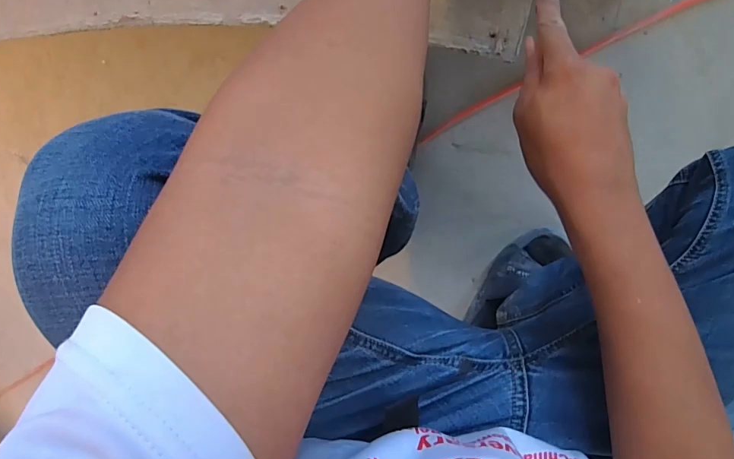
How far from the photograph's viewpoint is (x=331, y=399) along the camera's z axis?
267 millimetres

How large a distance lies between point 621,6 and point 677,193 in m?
0.262

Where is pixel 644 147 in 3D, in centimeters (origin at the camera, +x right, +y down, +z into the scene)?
(35.3, -11.5, 52.2)

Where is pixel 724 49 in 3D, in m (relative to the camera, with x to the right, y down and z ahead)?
(0.429, -0.240, 0.422)

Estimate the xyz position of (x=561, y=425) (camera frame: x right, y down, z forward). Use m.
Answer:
(0.139, 0.139, 0.294)

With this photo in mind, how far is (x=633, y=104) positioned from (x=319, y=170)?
49.7 cm

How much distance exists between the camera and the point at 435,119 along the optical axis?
0.568 meters

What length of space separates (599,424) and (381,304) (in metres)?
0.183

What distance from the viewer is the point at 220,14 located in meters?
0.432

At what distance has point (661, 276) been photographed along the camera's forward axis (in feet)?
0.791

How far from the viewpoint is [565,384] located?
0.995 feet

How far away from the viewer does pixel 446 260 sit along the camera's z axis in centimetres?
68.3

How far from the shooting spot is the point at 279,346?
0.130 m

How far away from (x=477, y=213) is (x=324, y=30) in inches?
18.86

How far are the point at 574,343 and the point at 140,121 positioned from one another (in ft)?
1.041

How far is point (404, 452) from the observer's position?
0.701 feet

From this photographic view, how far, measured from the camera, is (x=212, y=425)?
111mm
